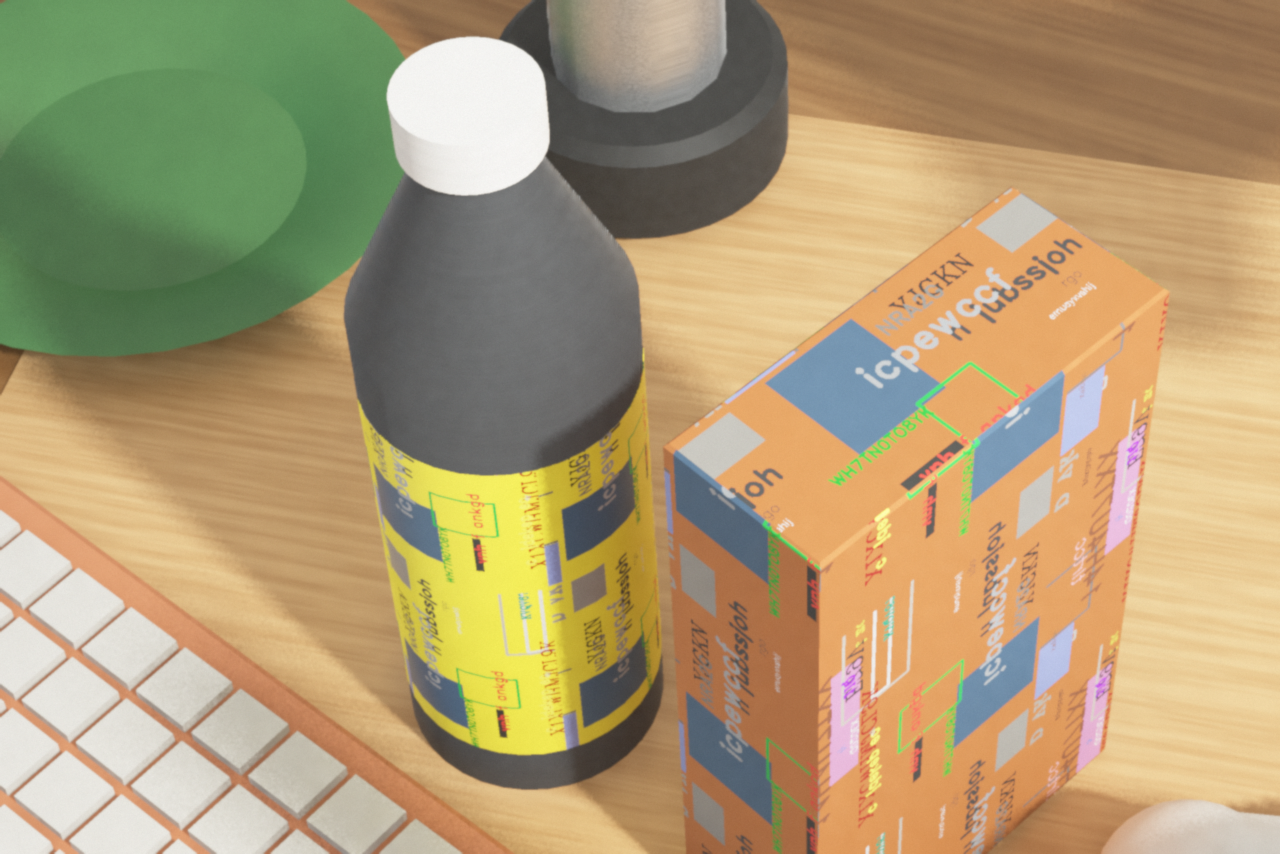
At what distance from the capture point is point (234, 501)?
73.6 centimetres

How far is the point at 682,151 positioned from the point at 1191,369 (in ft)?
0.48

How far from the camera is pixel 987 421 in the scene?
0.54 metres

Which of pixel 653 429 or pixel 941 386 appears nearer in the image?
pixel 941 386

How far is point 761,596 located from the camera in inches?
21.25

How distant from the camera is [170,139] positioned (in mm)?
818

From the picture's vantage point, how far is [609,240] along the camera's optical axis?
0.59 m

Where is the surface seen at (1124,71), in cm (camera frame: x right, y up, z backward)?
(13.9, 10.2, -82.7)

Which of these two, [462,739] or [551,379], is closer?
[551,379]

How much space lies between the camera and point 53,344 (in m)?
0.75

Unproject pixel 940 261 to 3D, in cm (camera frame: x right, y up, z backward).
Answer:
(5.9, 3.2, -56.2)

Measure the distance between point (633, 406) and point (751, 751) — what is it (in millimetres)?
76

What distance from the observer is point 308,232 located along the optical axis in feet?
2.57

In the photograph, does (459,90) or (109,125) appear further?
(109,125)

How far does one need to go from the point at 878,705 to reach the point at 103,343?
27.5 centimetres

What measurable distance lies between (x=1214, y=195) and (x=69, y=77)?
328 mm

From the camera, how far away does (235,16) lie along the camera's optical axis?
2.756ft
